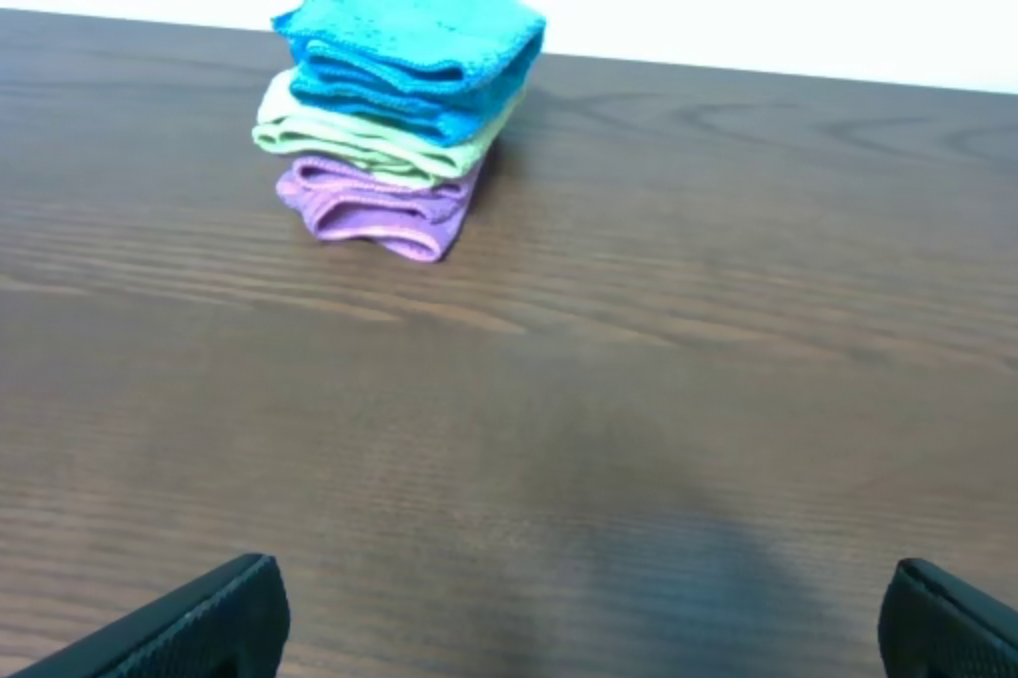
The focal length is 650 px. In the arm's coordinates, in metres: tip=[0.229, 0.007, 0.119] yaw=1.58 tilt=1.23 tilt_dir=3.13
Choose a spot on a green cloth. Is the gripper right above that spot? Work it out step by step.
Green cloth: pixel (297, 129)
Spot straight below the gripper: below the image
Error right in the image ≈ -0.140 m
Error up in the image ≈ 0.275 m
Image right, in the arm's axes = (cos(yaw), sin(yaw)) = (cos(1.58), sin(1.58)) = (-0.009, 1.000)
Image up, in the arm's axes = (-sin(yaw), cos(yaw)) = (-1.000, -0.009)
Move = error right × image right + error up × image up = -0.140 × (-0.009, 1.000) + 0.275 × (-1.000, -0.009) = (-0.274, -0.142) m
Target = tip + move = (0.229, 0.007) + (-0.274, -0.142) = (-0.045, -0.135) m
Distance to move = √((-0.274)² + (-0.142)²) = 0.309 m
Lined up (within 0.02 m)? 0.309 ≥ 0.02, so no
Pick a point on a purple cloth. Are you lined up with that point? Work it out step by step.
Purple cloth: pixel (355, 207)
Spot straight below the gripper: below the image
Error right in the image ≈ -0.114 m
Error up in the image ≈ 0.259 m
Image right, in the arm's axes = (cos(yaw), sin(yaw)) = (cos(1.58), sin(1.58)) = (-0.009, 1.000)
Image up, in the arm's axes = (-sin(yaw), cos(yaw)) = (-1.000, -0.009)
Move = error right × image right + error up × image up = -0.114 × (-0.009, 1.000) + 0.259 × (-1.000, -0.009) = (-0.258, -0.116) m
Target = tip + move = (0.229, 0.007) + (-0.258, -0.116) = (-0.029, -0.109) m
Distance to move = √((-0.258)² + (-0.116)²) = 0.283 m
Lined up (within 0.02 m)? 0.283 ≥ 0.02, so no
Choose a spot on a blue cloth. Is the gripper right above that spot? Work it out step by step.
Blue cloth: pixel (421, 63)
Spot straight below the gripper: below the image
Error right in the image ≈ -0.074 m
Error up in the image ≈ 0.280 m
Image right, in the arm's axes = (cos(yaw), sin(yaw)) = (cos(1.58), sin(1.58)) = (-0.009, 1.000)
Image up, in the arm's axes = (-sin(yaw), cos(yaw)) = (-1.000, -0.009)
Move = error right × image right + error up × image up = -0.074 × (-0.009, 1.000) + 0.280 × (-1.000, -0.009) = (-0.279, -0.077) m
Target = tip + move = (0.229, 0.007) + (-0.279, -0.077) = (-0.050, -0.070) m
Distance to move = √((-0.279)² + (-0.077)²) = 0.289 m
Lined up (within 0.02 m)? 0.289 ≥ 0.02, so no
